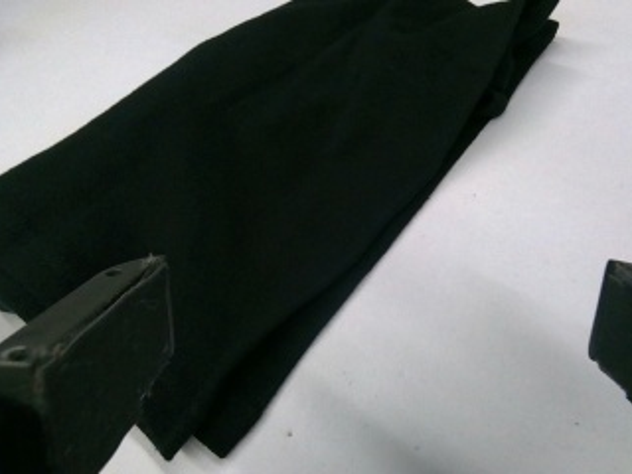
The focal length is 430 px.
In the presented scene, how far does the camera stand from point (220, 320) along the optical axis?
17.7 centimetres

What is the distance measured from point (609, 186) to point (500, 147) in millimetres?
53

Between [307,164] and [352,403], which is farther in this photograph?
[307,164]

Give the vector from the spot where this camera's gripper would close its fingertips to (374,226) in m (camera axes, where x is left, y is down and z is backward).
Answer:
(-0.012, -0.011, -0.083)

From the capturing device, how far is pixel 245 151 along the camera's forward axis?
229 millimetres

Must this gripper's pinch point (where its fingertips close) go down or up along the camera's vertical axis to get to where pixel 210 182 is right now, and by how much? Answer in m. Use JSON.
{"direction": "up", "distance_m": 0.034}

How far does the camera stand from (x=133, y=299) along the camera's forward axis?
0.075 metres

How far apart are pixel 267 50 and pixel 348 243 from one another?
14.5 centimetres

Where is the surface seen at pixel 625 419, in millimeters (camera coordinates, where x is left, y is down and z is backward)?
(-98, 58, -131)

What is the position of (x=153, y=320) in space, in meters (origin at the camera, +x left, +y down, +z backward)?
(0.030, 0.016, -0.082)

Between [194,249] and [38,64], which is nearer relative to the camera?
[194,249]

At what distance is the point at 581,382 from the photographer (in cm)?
14.0

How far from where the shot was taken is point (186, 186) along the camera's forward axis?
214 mm

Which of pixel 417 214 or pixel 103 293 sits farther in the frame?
pixel 417 214

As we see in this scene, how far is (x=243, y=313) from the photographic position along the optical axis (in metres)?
0.177

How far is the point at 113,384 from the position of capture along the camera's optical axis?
0.069 meters

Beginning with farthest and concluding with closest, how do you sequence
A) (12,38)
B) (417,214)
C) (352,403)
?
(12,38) > (417,214) > (352,403)

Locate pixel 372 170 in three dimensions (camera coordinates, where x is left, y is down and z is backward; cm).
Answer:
(-2.9, -3.4, -21.8)

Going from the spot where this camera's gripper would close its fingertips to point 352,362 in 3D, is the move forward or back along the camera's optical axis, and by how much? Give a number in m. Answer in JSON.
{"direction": "forward", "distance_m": 0.048}

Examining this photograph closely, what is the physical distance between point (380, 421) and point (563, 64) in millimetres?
240

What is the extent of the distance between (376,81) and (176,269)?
14.7 centimetres

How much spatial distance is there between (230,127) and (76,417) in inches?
7.76

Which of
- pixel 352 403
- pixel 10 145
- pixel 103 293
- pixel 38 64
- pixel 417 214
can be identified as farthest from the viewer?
pixel 38 64

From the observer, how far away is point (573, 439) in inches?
5.13

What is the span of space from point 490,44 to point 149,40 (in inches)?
10.96

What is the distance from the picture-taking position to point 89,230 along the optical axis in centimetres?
19.5

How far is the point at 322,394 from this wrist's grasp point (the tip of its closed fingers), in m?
0.067
